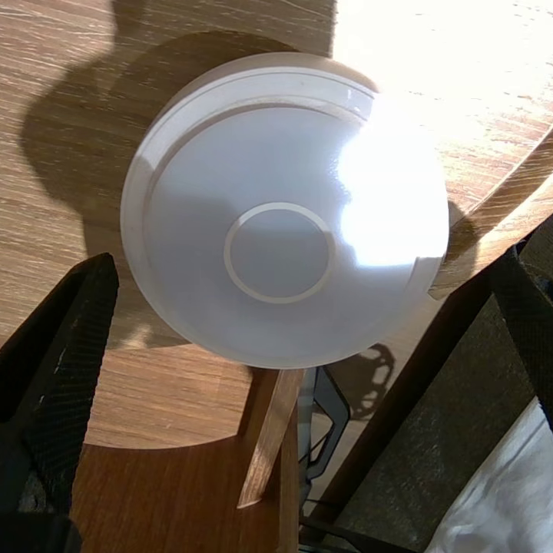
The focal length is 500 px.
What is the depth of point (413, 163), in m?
0.11
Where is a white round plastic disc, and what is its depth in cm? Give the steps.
Pixel: (285, 206)
Endpoints: (142, 143), (430, 282)
Span in pixels = sqrt((430 - 142)**2 + (282 - 143)**2) = 320 px
Actual span ~ 7.6 cm
Depth = focal length * actual span / span in pixels = 500 * 7.6 / 320 = 11.9 cm
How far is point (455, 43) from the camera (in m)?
0.14
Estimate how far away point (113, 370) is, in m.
0.35
